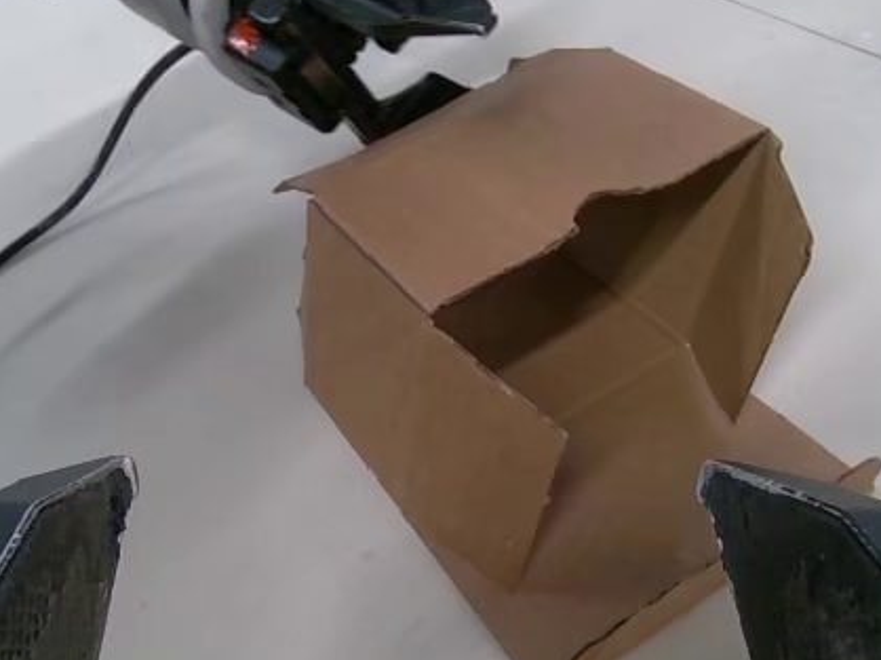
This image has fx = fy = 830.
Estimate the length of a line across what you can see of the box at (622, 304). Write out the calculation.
True span: about 12.9 cm
Opposite edges: (378, 477), (791, 185)
Apparent span = sqrt((791 - 378)^2 + (477 - 185)^2) = 506 px
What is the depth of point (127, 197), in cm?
34.9
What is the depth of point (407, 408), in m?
0.203
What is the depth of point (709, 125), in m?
0.203
